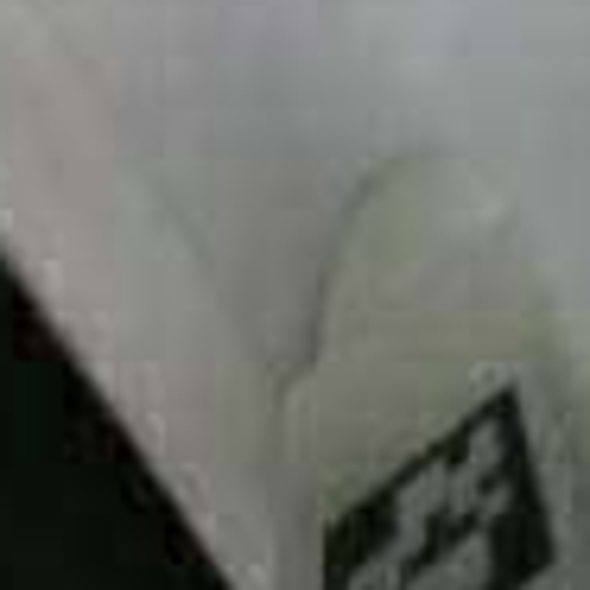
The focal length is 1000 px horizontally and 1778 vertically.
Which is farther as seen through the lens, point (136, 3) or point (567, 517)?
point (136, 3)

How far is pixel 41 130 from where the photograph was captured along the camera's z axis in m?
0.12

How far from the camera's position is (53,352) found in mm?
150

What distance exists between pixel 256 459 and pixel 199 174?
26 millimetres

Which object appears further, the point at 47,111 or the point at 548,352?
the point at 47,111

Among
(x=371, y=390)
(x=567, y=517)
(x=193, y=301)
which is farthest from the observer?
(x=193, y=301)

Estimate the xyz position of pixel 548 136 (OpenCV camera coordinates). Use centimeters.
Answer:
(3.6, -1.3, 13.9)

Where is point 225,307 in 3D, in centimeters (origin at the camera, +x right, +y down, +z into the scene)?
(-1.0, 0.1, 14.5)

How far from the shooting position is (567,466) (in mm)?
82

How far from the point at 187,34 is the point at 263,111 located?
0.01 metres

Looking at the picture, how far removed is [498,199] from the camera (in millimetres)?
138

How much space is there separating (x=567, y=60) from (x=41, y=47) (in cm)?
7.0

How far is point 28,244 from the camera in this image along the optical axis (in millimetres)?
117

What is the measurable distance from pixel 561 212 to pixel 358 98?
3.1 cm

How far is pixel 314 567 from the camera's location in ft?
0.31

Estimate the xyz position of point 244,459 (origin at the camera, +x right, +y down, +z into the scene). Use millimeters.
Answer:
(-6, 12, 126)

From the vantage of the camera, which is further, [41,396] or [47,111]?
[41,396]

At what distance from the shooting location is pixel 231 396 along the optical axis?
13.2 centimetres

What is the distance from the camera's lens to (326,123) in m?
0.14

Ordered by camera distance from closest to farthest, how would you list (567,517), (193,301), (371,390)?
(567,517), (371,390), (193,301)

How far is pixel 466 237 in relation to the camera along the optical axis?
0.12 metres

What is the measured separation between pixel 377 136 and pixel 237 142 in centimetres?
1.9

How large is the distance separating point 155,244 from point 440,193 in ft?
0.12
